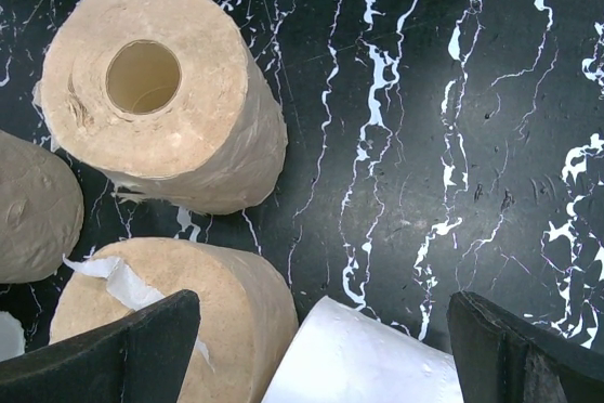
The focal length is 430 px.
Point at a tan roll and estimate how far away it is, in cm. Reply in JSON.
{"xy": [40, 197], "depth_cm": 28.3}
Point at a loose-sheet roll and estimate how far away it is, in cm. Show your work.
Position in the image: (154, 92)
Opposite edges: (115, 182), (229, 17)
Apparent size = √((229 - 115)² + (182 - 17)²) = 201 px
Actual size ≈ 10.5 cm
Depth = focal length · actual size / apparent size = 430 · 10.5 / 201 = 22.5 cm
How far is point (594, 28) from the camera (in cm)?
31.0
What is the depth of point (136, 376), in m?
0.103
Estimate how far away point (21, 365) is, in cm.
8.0
